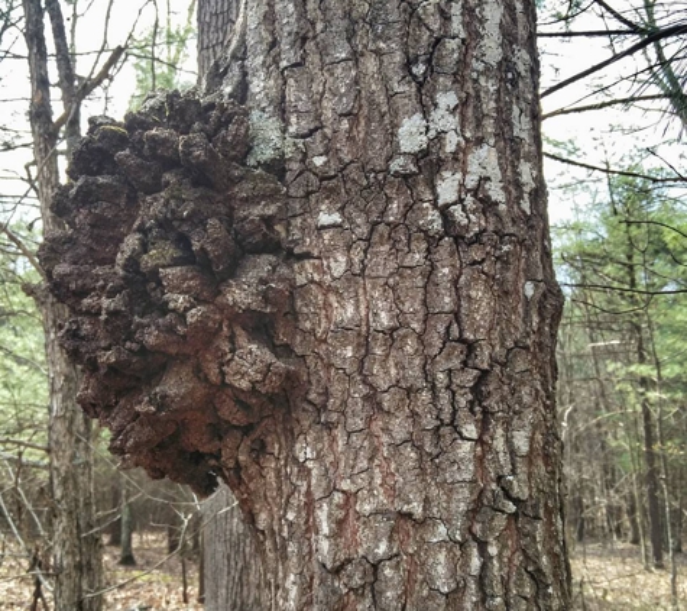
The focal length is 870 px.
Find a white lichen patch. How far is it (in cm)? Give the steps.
Position in the image: (486, 170)
Opposite edges: (476, 149), (499, 203)
Size in the image = √((499 − 476)² + (203 − 149)²) = 59 px
True size ≈ 7.1 cm
Depth = focal length × true size ÷ size in the image = 870 × 7.1 ÷ 59 = 104.7 cm
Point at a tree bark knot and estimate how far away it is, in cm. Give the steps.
Position in the image: (177, 285)
Opposite edges: (156, 97), (200, 491)
Size in the image = √((200 − 156)² + (491 − 97)²) = 396 px
True size ≈ 49.5 cm
Depth = focal length × true size ÷ size in the image = 870 × 49.5 ÷ 396 = 108.8 cm
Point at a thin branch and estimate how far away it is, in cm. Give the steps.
Position in the image: (612, 171)
Opposite edges: (544, 155), (683, 181)
Size in the image = √((683 − 544)² + (181 − 155)²) = 141 px
True size ≈ 26.8 cm
Depth = focal length × true size ÷ size in the image = 870 × 26.8 ÷ 141 = 165.4 cm
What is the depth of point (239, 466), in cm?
109.5
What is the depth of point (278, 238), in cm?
109.3
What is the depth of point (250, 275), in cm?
106.8
